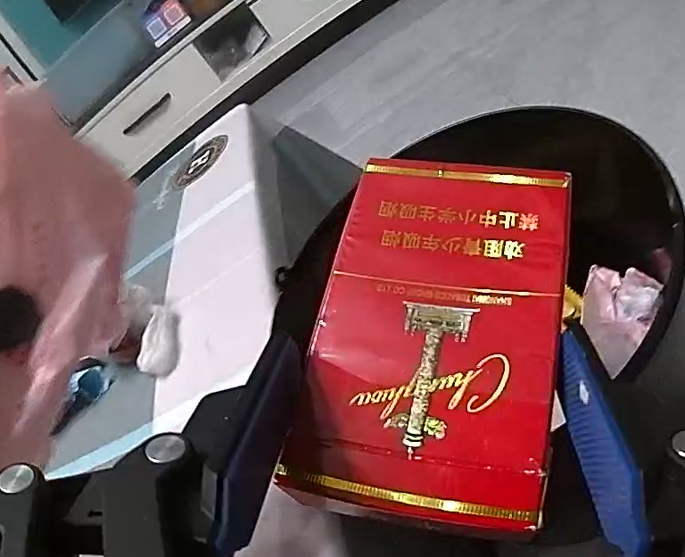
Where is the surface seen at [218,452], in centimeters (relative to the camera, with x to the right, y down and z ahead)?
(-2.1, 2.8, 8.4)

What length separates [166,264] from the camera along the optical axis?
47.4 cm

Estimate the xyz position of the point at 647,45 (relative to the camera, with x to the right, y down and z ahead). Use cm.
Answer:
(61.1, -46.5, 91.3)

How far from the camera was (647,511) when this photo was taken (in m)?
0.06

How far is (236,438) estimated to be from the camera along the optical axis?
8.7cm

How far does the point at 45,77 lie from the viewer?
1.79 m

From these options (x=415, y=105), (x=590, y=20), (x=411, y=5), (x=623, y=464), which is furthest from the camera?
(x=411, y=5)

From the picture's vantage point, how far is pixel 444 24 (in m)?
1.51

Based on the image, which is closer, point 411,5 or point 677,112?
point 677,112

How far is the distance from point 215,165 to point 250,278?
228mm

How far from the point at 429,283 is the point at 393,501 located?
0.05 metres

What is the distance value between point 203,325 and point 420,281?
0.918ft

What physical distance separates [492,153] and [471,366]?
24.4cm

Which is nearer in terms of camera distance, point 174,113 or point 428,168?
point 428,168

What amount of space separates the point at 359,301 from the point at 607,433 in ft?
0.20

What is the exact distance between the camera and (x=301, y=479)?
0.11 m

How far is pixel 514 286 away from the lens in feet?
0.38

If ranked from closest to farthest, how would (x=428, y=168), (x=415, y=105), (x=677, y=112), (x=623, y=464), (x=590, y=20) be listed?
(x=623, y=464), (x=428, y=168), (x=677, y=112), (x=590, y=20), (x=415, y=105)

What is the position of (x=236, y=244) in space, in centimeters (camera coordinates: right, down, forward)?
(-8.1, -2.5, 41.6)

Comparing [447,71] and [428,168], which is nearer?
[428,168]

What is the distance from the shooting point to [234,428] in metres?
0.09

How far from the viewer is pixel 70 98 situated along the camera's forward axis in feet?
6.16

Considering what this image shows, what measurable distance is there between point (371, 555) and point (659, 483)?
0.19 meters
